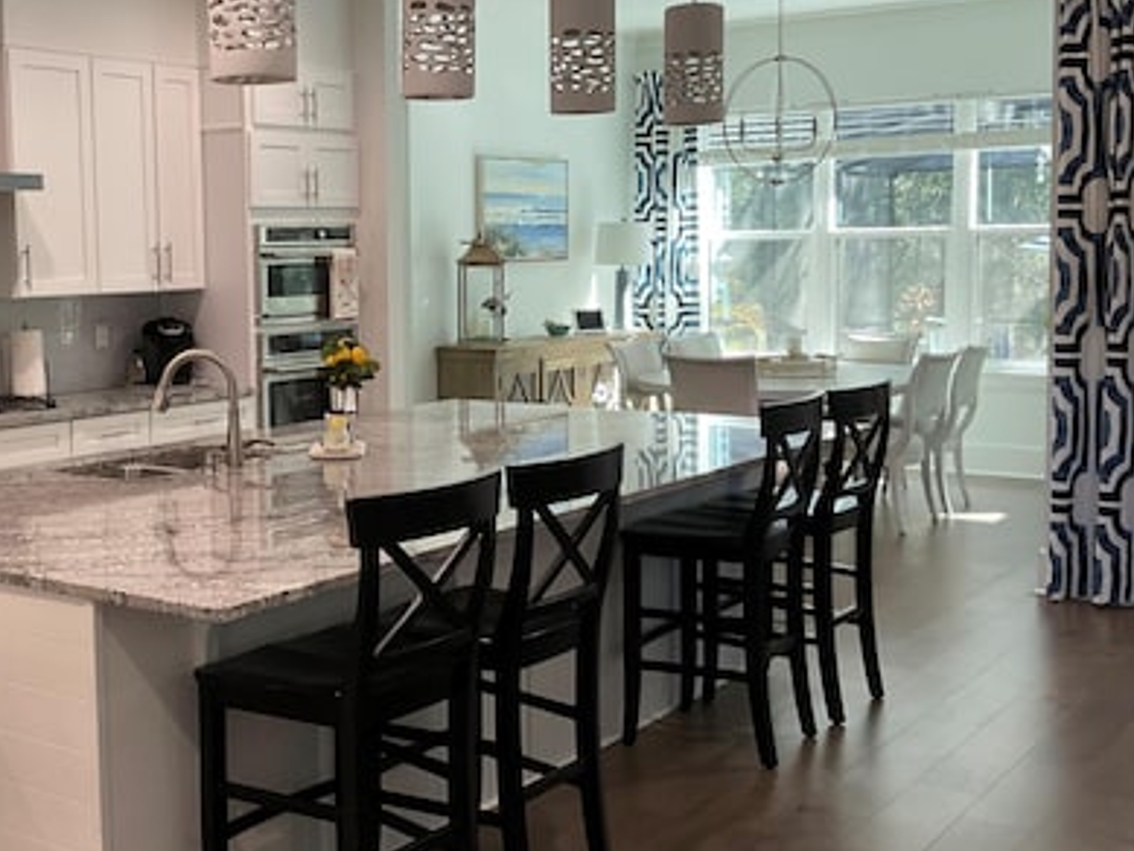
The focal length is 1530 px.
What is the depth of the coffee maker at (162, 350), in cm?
680.9
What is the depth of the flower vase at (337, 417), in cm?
430.1
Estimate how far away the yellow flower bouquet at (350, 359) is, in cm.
456.2
